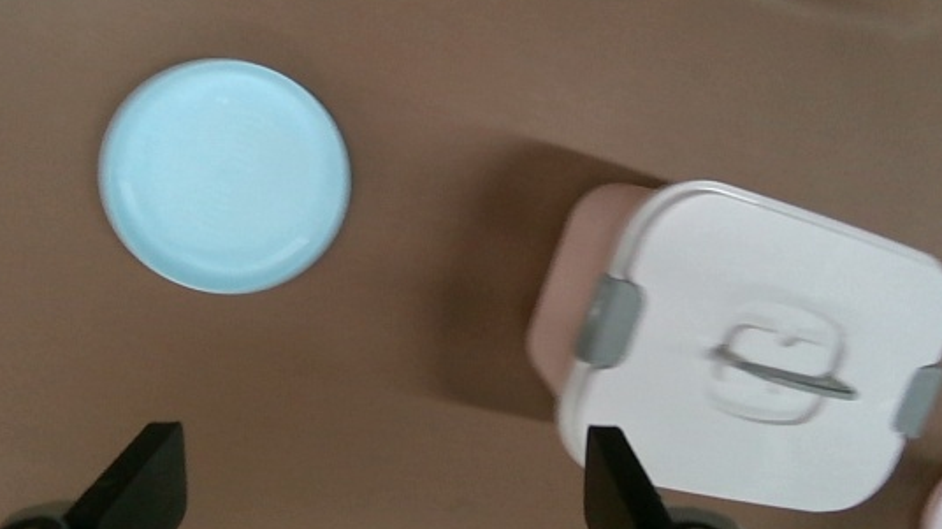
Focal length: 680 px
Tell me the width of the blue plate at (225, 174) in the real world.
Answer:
about 19.2 cm
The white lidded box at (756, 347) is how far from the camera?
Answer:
about 52.5 cm
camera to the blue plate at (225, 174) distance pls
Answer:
about 54.9 cm
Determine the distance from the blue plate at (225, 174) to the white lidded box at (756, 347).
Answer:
about 44.0 cm
